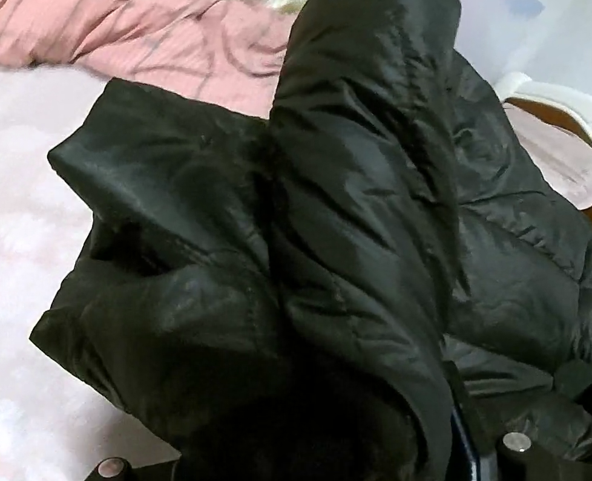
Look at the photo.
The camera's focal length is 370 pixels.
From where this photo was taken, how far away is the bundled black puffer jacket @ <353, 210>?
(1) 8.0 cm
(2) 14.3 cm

(1) 8.0 cm

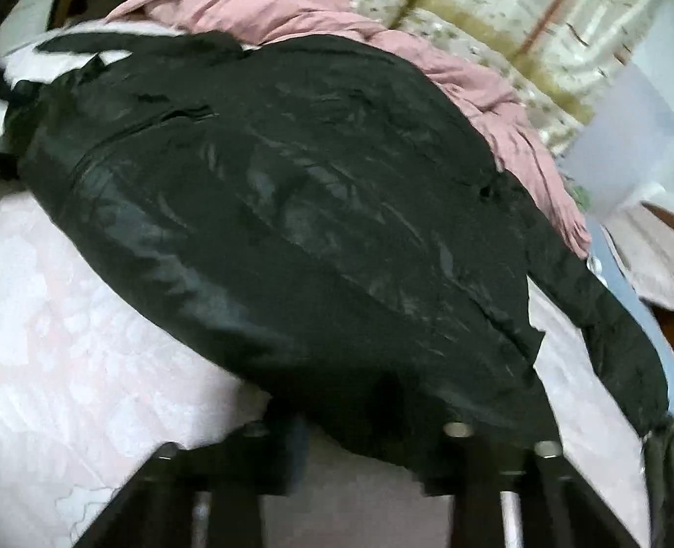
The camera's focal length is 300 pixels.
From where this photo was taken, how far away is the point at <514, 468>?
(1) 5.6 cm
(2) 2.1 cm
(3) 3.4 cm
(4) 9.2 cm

(1) 5.6 cm

